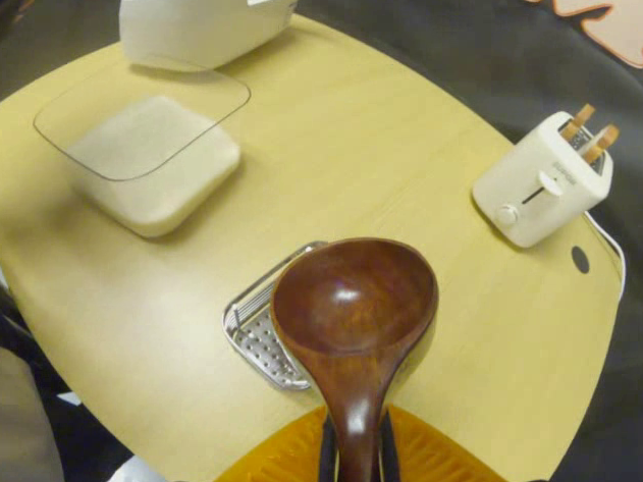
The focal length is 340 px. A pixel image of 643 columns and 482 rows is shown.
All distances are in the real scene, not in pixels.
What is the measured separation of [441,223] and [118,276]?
38.6 cm

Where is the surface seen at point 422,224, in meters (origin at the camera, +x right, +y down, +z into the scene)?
(0.124, -0.025, 0.392)

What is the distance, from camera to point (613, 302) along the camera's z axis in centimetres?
41.8

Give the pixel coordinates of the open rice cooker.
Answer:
[207, 17]

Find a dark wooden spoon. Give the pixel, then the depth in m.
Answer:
(353,304), 0.166 m

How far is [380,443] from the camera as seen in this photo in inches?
3.58

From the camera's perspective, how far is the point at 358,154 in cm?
42.7

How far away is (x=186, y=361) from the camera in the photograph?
0.871ft

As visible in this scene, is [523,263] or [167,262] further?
[523,263]

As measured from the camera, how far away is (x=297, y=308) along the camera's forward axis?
0.524 feet

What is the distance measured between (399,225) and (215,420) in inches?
12.33

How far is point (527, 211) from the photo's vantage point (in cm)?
34.7

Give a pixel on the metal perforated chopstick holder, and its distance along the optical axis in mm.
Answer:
[255, 333], 286 mm

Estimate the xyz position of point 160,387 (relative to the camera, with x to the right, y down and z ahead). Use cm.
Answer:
(-15.5, 14.6, 24.7)

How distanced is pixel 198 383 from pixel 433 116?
0.570 meters

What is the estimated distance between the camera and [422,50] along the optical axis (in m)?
0.667

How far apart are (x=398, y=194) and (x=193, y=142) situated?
264 millimetres

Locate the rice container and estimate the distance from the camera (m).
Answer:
[148,152], 0.327 m

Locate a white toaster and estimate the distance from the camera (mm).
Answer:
(543, 176), 301 mm

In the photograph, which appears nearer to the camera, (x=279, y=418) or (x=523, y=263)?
(x=279, y=418)

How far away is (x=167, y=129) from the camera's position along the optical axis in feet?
1.143

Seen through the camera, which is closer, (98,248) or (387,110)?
(98,248)
